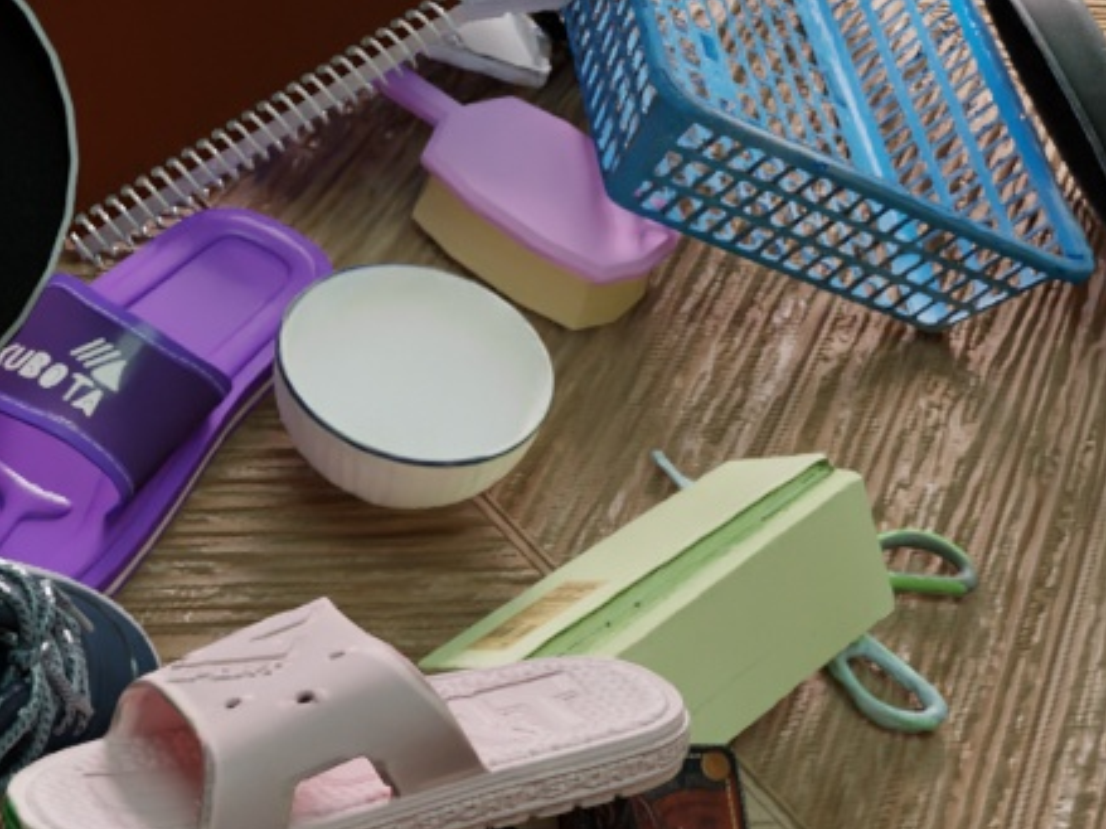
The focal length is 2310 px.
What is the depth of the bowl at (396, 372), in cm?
97.6
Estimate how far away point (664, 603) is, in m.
0.880
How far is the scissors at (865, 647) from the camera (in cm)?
97.9
